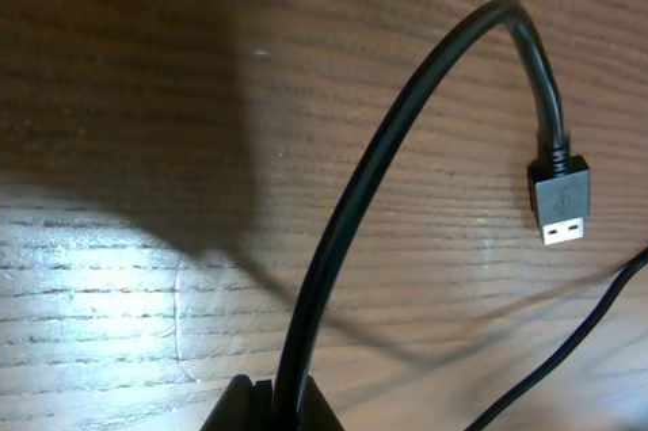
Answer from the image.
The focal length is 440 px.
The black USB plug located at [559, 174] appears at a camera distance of 13.1 cm.
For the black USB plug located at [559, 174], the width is 1.8 cm.
